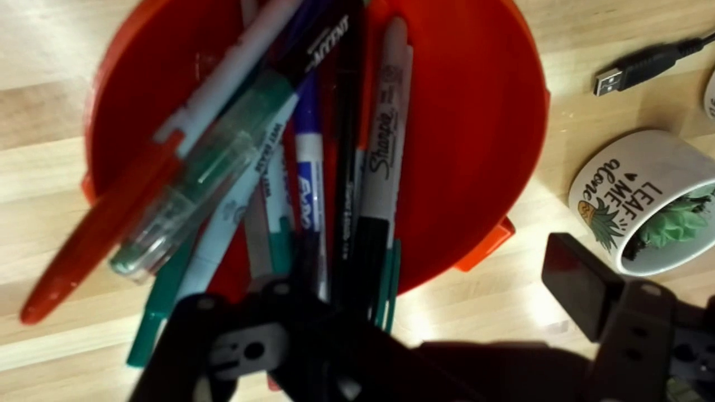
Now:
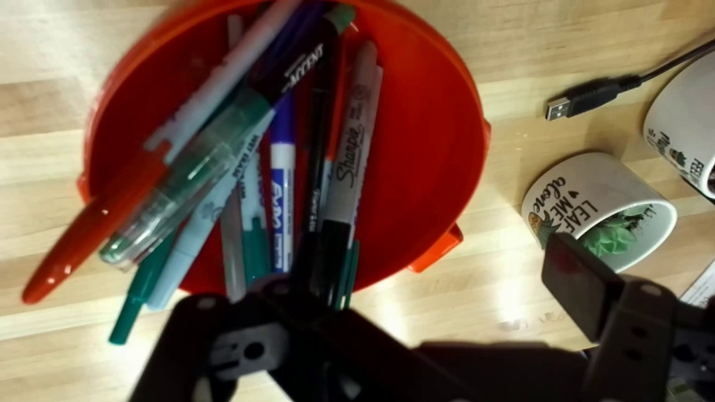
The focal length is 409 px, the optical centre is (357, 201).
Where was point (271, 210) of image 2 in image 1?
[299, 208]
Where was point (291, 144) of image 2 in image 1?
[318, 134]
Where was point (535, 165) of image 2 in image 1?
[583, 148]
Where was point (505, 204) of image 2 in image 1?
[549, 194]
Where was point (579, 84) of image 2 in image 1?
[631, 52]
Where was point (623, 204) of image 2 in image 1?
[691, 184]
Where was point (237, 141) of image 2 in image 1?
[258, 130]
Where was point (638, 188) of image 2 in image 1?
[705, 165]
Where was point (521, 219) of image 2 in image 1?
[568, 210]
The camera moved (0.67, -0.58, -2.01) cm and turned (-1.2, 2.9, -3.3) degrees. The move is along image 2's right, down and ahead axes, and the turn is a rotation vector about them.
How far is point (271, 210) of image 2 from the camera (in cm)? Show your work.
In image 1: (299, 208)
Lens distortion: small
With the camera's turn undone = (299, 208) rotated by (1.2, -2.9, 3.3) degrees = (278, 195)
Parallax in y = 195 - 210 = -15 px
Pixels from centre = 195 - 201 = -6 px
Depth = (focal length * move down - pixels from centre * move ahead) / parallax = (409 * (-0.58) - (-6) * (-2.01)) / (-15) = (-237.22 - 12.06) / (-15) = -249.28 / (-15) = 16.6 cm
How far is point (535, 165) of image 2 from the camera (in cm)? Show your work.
In image 1: (583, 148)
Lens distortion: small
With the camera's turn undone = (583, 148) rotated by (1.2, -2.9, 3.3) degrees = (560, 153)
Parallax in x = 560 - 535 = 25 px
Pixels from centre = 560 - 357 = 203 px
Depth = (focal length * move right - pixels from centre * move ahead) / parallax = (409 * 0.67 - 203 * (-2.01)) / 25 = (274.03 - (-408.03)) / 25 = 682.06 / 25 = 27.3 cm
